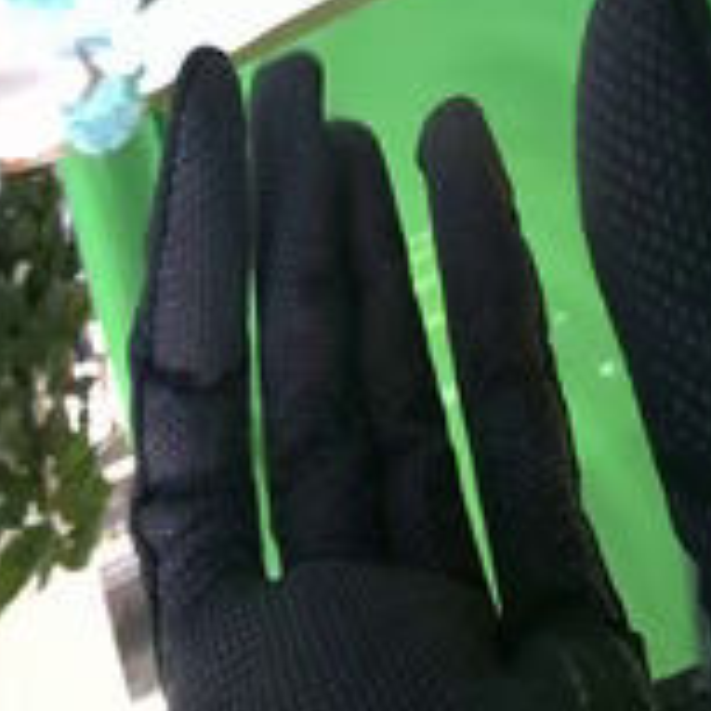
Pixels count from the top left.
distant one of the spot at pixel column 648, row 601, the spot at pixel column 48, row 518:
The spot at pixel column 48, row 518
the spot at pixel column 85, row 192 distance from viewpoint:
1.35 metres
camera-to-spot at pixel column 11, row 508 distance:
3.02 metres
